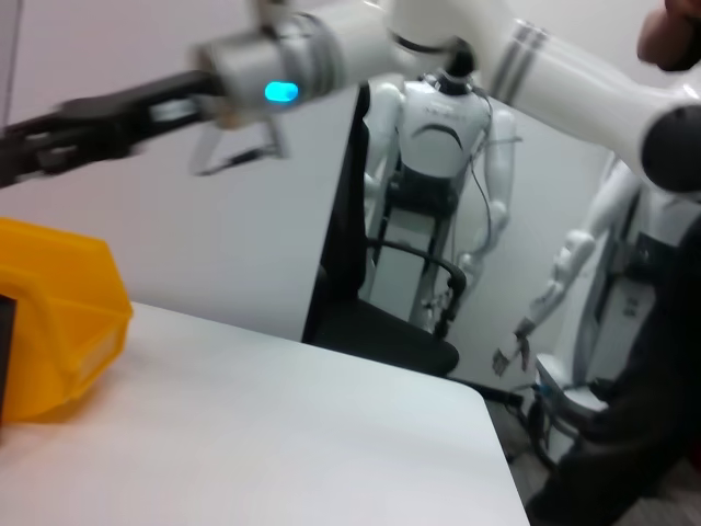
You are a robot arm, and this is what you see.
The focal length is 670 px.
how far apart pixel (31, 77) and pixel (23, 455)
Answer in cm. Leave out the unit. 51.5
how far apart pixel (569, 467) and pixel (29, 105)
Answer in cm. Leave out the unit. 129.6
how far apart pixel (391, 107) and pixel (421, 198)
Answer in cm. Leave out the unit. 35.5
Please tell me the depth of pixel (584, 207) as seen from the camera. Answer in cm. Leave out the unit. 280.9
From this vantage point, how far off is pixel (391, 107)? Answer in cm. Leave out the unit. 240.5
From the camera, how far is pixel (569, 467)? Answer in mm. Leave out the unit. 1506
